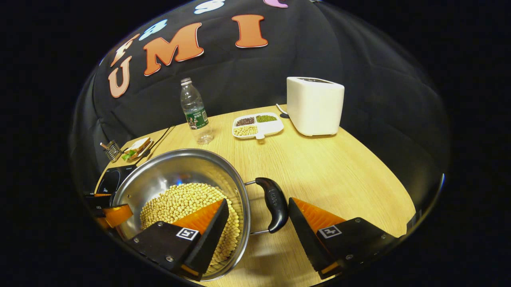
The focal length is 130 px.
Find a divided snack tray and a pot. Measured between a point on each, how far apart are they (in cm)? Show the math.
Divided snack tray: pixel (268, 128), depth: about 37.4 cm
Pot: pixel (187, 166), depth: about 21.9 cm
Offset in the image plane: about 20.1 cm
Depth offset = 37.4 - 21.9 = 15.5 cm
Straight-line distance = sqrt(offset in the image plane^2 + depth offset^2) = sqrt(20.1^2 + 15.5^2) = 25.4 cm
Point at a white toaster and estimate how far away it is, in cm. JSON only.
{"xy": [314, 94], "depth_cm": 24.4}
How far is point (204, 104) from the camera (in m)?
0.596
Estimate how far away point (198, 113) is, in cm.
32.3
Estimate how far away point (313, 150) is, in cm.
28.2
